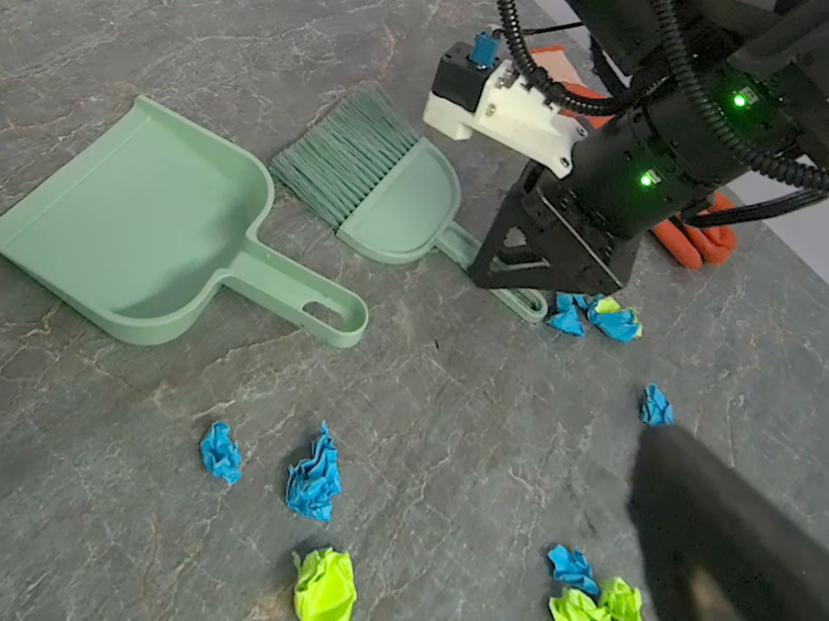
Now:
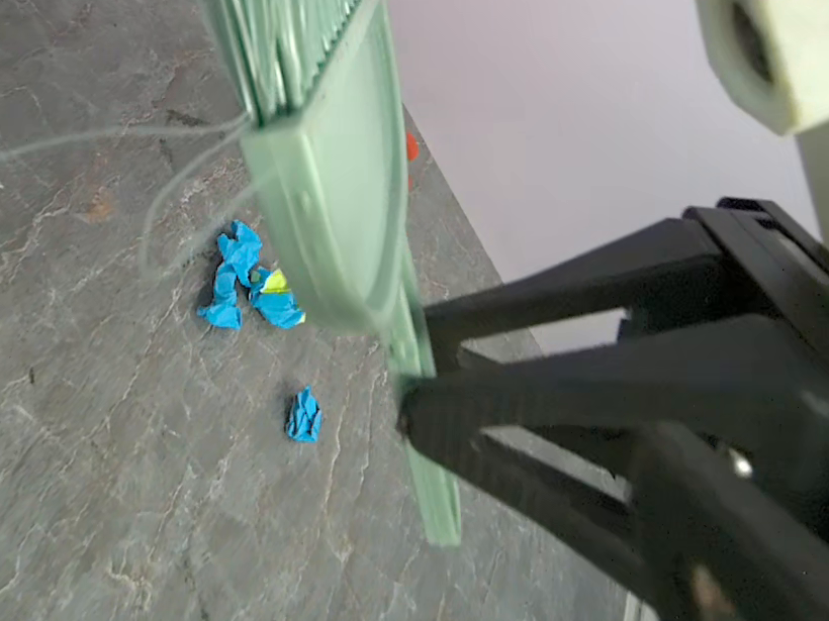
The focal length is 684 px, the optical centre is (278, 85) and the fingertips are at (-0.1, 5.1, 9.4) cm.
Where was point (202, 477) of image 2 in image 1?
[571, 433]
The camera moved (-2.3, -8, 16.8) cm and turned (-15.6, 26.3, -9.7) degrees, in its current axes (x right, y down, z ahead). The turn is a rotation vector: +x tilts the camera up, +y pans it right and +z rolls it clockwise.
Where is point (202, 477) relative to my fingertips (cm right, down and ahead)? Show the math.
In image 1: (571, 433)
Lens distortion: small
Without the rotation = (571, 433) rotated by (15.6, -26.3, 9.7) degrees = (192, 219)
Shift in y = 219 - 477 = -258 px
Pixels from centre = 219 - 85 = 134 px
Depth = (focal length · move down - pixels from centre · move ahead) / shift = (684 · (-8) - 134 · 16.8) / (-258) = (-5472 - 2251.2) / (-258) = -7723.2 / (-258) = 29.9 cm
Right of the camera ≈ -3.3 cm
Down from the camera ≈ 16.1 cm
Offset = (right, down, depth) - fingertips = (-3.3, 16.1, 29.9) - (-0.1, 5.1, 9.4) = (-3.2, 11.0, 20.5) cm
Is that point where the fingertips would close? no
